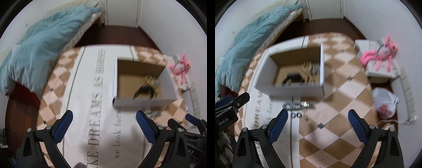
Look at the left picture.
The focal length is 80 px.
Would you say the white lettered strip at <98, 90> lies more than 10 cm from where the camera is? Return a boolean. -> true
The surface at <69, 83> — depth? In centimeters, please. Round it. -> 26 cm
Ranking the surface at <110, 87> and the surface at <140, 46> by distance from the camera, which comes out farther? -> the surface at <140, 46>
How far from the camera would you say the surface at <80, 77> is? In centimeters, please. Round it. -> 27 cm
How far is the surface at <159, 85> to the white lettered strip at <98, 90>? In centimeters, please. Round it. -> 22 cm
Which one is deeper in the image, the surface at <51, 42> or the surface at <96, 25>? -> the surface at <96, 25>
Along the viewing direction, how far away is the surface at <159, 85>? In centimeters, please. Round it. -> 24 cm
